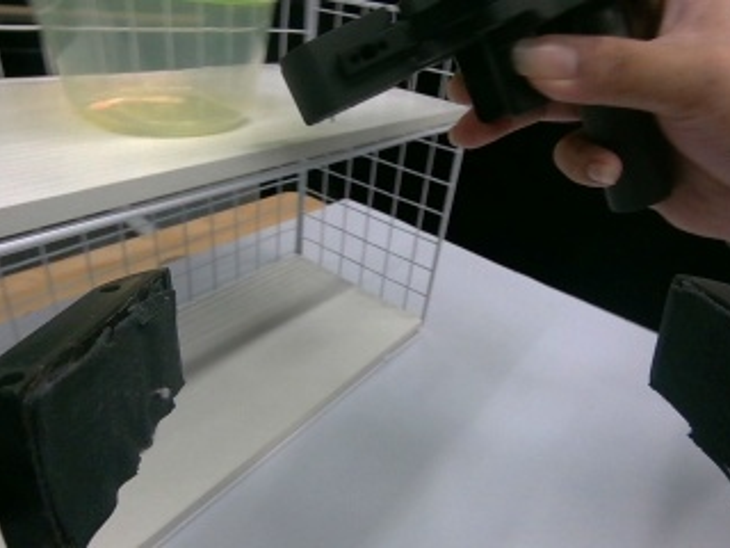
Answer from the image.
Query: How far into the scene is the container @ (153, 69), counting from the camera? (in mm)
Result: I'd estimate 186 millimetres.
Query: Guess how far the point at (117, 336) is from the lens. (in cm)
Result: 6.6 centimetres, roughly.
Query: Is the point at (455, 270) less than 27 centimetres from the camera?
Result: No.
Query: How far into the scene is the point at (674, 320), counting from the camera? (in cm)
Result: Close to 8.5 centimetres.
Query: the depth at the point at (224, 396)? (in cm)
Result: Depth: 33.3 centimetres.
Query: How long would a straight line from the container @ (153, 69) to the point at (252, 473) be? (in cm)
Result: The distance is about 23.0 centimetres.
